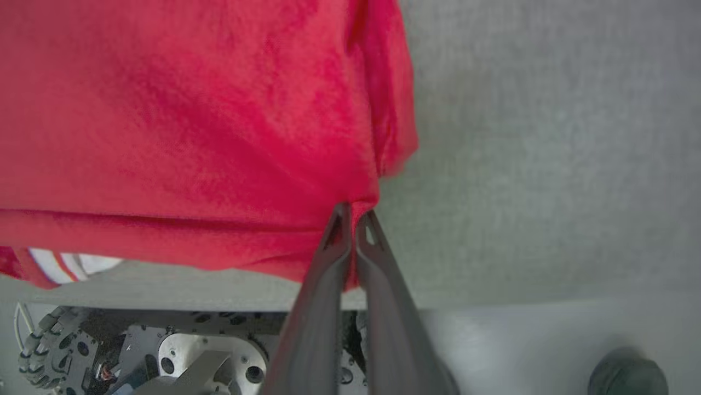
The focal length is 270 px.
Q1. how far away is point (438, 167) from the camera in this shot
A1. 115 millimeters

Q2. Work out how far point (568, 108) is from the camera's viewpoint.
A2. 106 millimeters

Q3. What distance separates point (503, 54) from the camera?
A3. 106 millimeters

